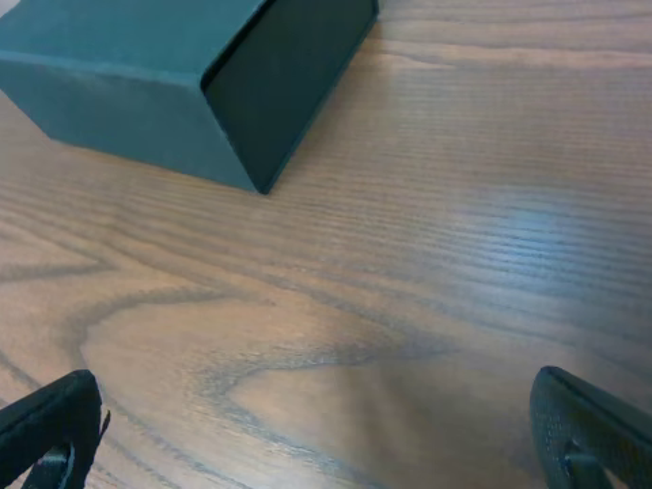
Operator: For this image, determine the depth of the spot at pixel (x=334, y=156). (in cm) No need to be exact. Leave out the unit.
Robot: 27
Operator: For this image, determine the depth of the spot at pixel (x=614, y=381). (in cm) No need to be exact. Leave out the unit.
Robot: 17
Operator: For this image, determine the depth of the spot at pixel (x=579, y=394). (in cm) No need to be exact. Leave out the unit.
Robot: 8
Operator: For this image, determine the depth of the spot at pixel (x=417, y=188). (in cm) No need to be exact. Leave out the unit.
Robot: 24
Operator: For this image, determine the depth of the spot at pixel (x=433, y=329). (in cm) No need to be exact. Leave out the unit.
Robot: 20
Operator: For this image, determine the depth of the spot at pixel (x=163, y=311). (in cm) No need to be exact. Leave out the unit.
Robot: 23
